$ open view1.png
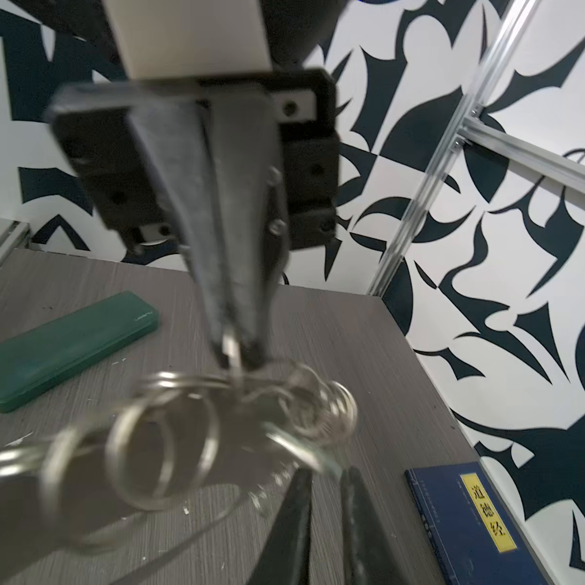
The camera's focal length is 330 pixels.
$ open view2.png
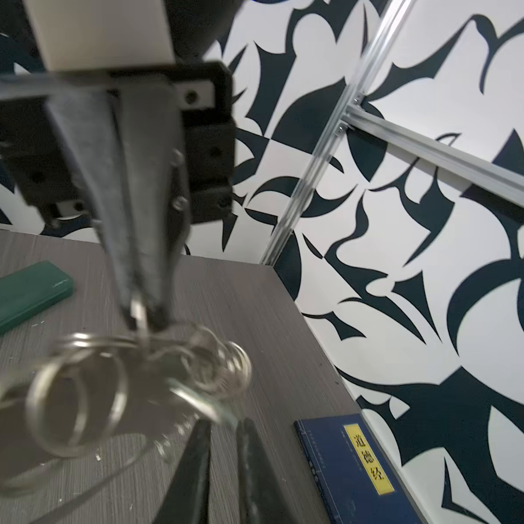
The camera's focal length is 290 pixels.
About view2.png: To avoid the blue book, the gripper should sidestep left.
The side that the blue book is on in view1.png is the right.
